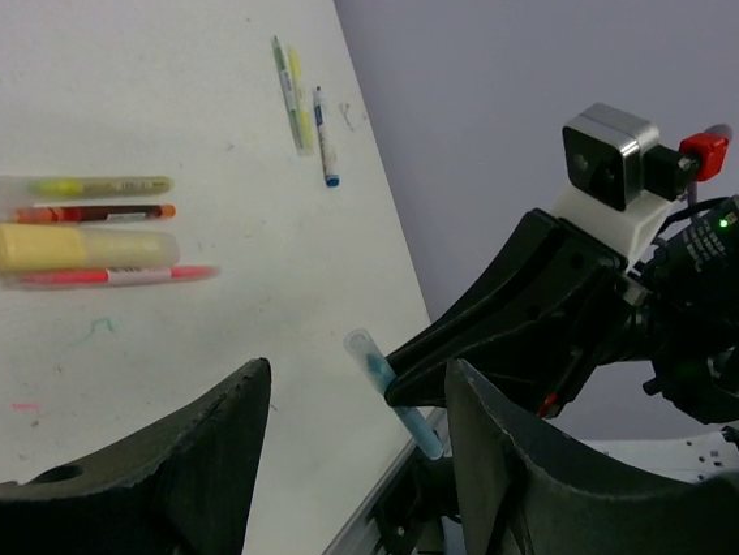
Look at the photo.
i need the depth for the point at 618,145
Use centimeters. The depth is 22.6 cm.
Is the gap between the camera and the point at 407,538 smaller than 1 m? Yep.
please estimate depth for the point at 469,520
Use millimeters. I'd estimate 110 mm.
